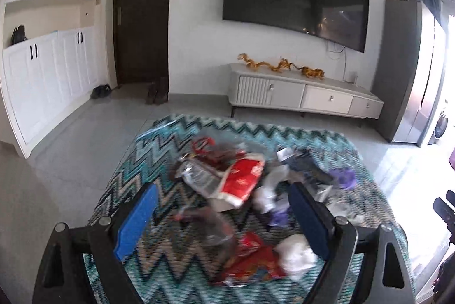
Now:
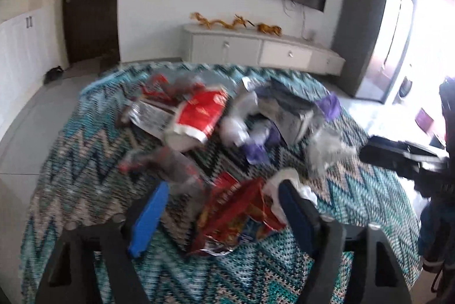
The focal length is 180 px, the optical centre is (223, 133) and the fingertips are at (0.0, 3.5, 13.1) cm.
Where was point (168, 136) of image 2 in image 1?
[213, 199]
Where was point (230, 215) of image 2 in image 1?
[248, 263]
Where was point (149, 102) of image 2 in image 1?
[199, 163]
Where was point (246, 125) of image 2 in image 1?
[275, 193]
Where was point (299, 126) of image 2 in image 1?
[318, 198]
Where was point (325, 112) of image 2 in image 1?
[343, 183]
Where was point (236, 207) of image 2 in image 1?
[253, 259]
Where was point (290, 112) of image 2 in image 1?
[311, 186]
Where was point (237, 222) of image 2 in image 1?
[252, 268]
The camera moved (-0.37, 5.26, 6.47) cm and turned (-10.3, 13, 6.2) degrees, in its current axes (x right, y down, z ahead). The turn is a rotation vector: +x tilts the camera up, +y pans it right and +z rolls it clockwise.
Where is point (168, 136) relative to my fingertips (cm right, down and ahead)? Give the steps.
In image 1: (213, 199)
Lens distortion: too large to triangulate
Estimated depth ≈ 19.5 cm
Right of the camera ≈ -6.1 cm
Down from the camera ≈ 0.4 cm
From the fingertips = (right, down, depth) - fingertips = (-6.1, 0.4, 19.5) - (0.0, 3.5, 13.1) = (-6.1, -3.1, 6.4) cm
Between the fingers? no
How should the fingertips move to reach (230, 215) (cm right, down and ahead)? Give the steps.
In image 1: (248, 263)
Lens distortion: too large to triangulate
Estimated depth ≈ 11.9 cm
Right of the camera ≈ 0.5 cm
Down from the camera ≈ 5.9 cm
From the fingertips = (right, down, depth) - fingertips = (0.5, 5.9, 11.9) - (0.0, 3.5, 13.1) = (0.5, 2.4, -1.2) cm
Between the fingers? no
